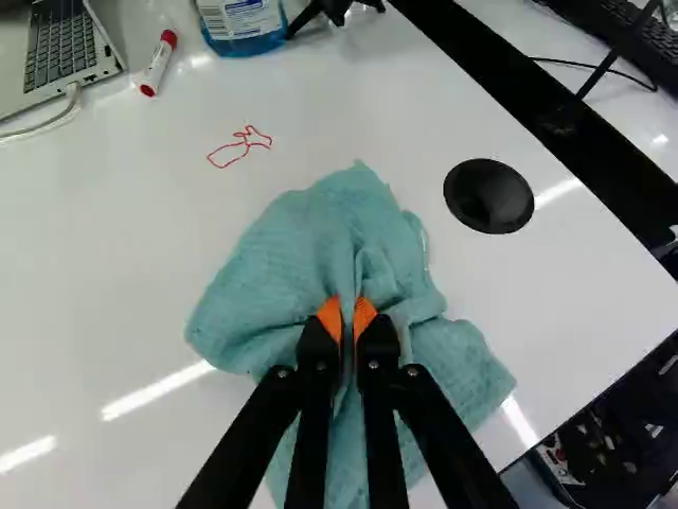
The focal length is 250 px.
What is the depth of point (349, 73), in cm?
32.4
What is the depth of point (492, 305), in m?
0.216
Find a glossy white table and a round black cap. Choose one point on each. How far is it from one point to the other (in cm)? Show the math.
Glossy white table: at (106, 266), depth ≈ 22.8 cm
Round black cap: at (489, 197), depth ≈ 25.2 cm
Offset across the image ≈ 36.9 cm
Depth offset = 25.2 - 22.8 = 2.4 cm
Straight-line distance = √(offset across the image² + depth offset²) = √(36.9² + 2.4²) = 37.0 cm
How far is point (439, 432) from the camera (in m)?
0.097
